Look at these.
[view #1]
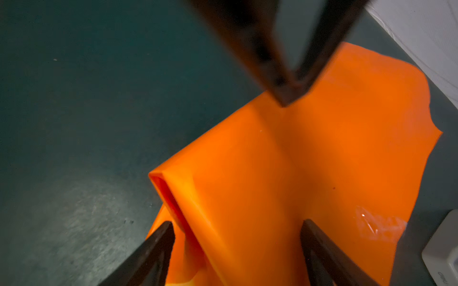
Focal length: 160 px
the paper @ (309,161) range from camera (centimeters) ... 12.0
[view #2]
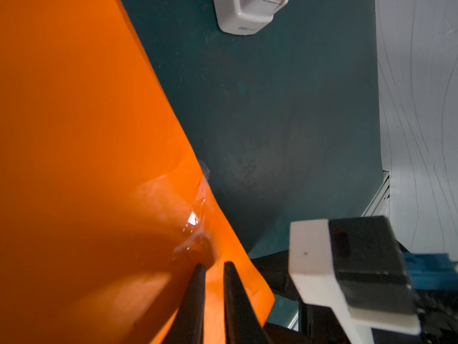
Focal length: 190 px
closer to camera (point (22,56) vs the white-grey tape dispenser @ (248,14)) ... point (22,56)
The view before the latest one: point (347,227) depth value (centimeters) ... 11.1
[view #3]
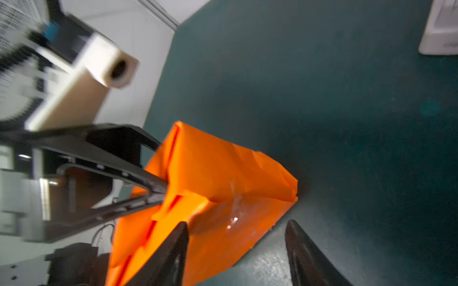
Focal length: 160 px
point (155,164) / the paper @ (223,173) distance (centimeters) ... 6.3
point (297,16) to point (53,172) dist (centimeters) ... 34.5
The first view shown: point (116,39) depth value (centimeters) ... 20.2
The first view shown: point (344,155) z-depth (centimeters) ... 12.9
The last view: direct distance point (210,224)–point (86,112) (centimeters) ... 13.4
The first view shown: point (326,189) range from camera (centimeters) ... 11.7
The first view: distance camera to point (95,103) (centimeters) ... 17.0
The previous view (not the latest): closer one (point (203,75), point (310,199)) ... point (203,75)
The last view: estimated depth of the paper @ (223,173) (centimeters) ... 11.4
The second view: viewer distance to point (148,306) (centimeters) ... 9.0
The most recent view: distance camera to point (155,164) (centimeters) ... 13.7
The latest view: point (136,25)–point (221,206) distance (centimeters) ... 77.6
